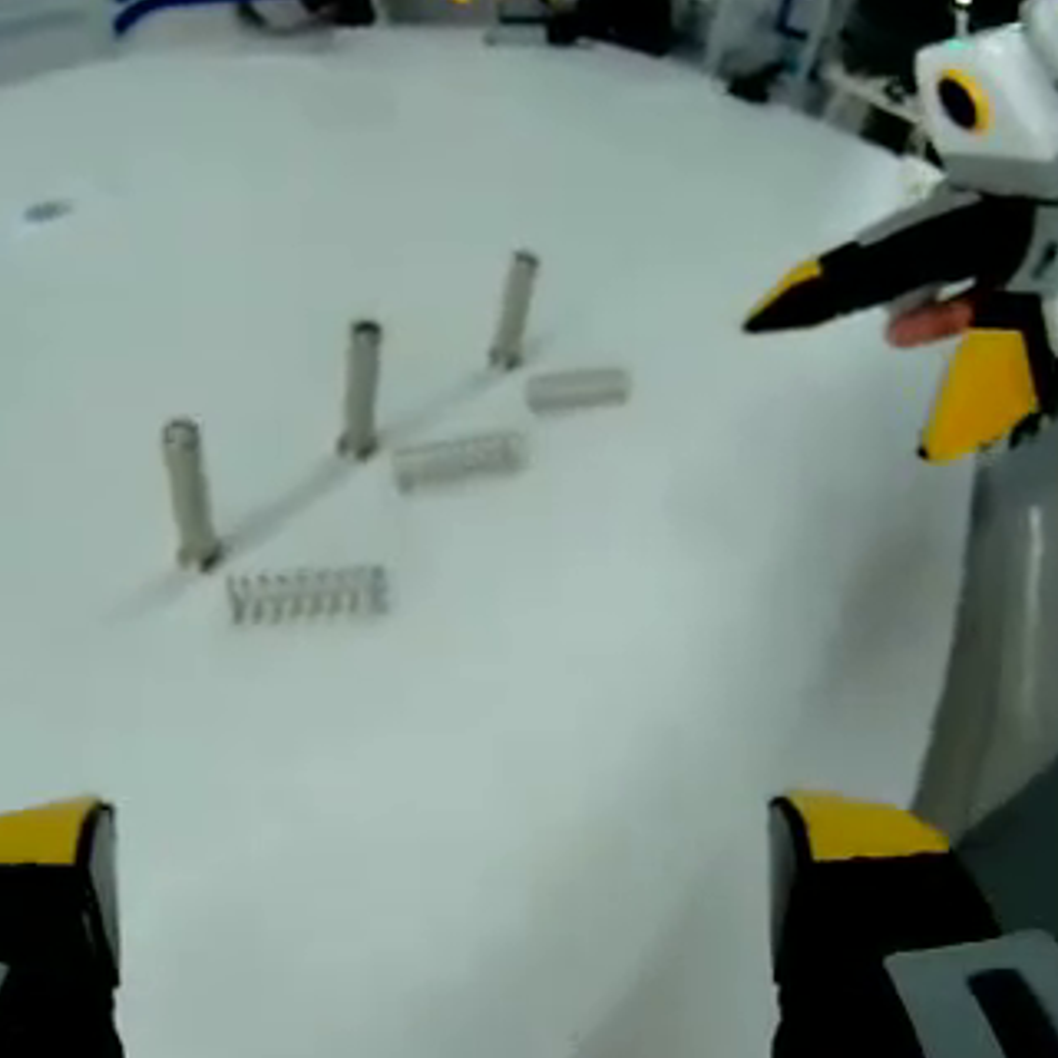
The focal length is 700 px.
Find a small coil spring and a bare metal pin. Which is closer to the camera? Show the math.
Small coil spring: at (348, 590), depth ≈ 22.8 cm
Bare metal pin: at (180, 434), depth ≈ 19.3 cm
Comparison: 19.3 < 22.8
Answer: bare metal pin
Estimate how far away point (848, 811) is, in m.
0.086
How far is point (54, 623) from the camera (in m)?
0.204
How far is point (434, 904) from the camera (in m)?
0.159
